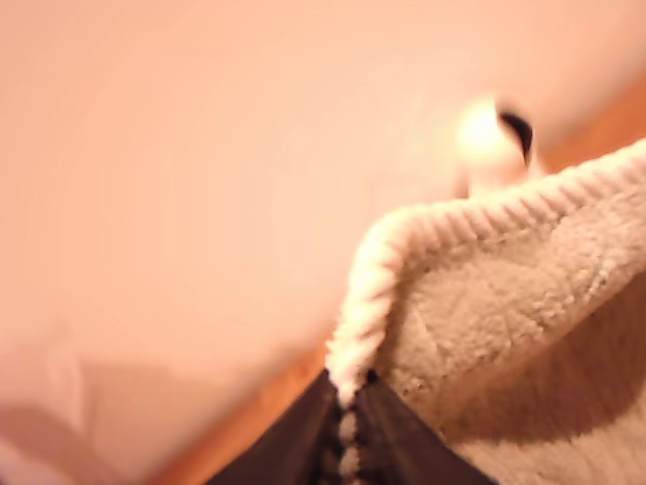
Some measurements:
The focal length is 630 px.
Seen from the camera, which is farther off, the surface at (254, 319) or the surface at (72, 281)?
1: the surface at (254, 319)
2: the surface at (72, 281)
1: the surface at (254, 319)

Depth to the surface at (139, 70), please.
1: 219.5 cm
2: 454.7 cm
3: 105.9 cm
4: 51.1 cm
4: 51.1 cm

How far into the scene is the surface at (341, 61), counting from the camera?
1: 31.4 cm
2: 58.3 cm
2: 58.3 cm

